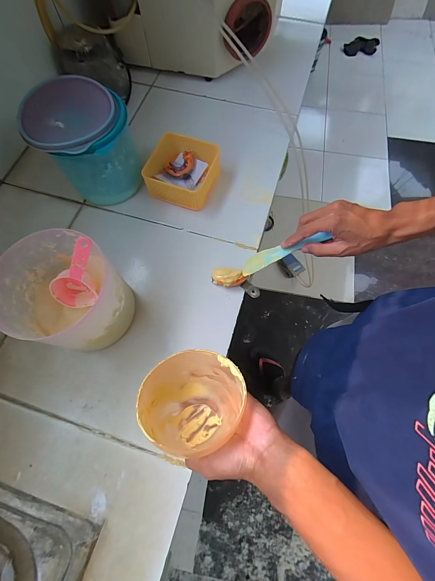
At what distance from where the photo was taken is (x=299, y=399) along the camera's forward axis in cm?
41.1

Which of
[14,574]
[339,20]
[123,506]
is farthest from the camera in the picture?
[339,20]

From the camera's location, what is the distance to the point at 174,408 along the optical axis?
1.170 ft

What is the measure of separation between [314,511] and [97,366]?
1.255ft

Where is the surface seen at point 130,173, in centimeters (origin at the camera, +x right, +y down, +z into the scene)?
(-18.2, -24.3, 55.7)

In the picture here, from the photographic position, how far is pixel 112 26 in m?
0.650

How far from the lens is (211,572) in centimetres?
100.4

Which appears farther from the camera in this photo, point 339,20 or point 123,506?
point 339,20

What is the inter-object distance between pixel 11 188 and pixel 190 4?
1.835 ft

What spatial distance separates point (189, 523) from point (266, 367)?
0.705 meters

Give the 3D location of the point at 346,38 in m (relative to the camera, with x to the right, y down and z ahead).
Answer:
(0.958, -1.871, 1.988)

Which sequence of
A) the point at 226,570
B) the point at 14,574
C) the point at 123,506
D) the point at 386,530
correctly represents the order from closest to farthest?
the point at 386,530
the point at 123,506
the point at 14,574
the point at 226,570

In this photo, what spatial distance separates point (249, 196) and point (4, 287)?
488mm

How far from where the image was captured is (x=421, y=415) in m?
0.205

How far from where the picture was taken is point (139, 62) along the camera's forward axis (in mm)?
717

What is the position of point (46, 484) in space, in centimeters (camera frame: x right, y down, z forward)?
(-26.3, 29.9, 41.2)

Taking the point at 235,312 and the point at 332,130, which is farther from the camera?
the point at 332,130

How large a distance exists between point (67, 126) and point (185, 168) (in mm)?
224

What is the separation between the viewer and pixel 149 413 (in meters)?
0.316

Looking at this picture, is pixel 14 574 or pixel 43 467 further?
pixel 14 574

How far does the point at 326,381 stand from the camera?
1.181 feet

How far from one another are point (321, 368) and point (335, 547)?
7.75 inches

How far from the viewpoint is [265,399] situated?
1.212m
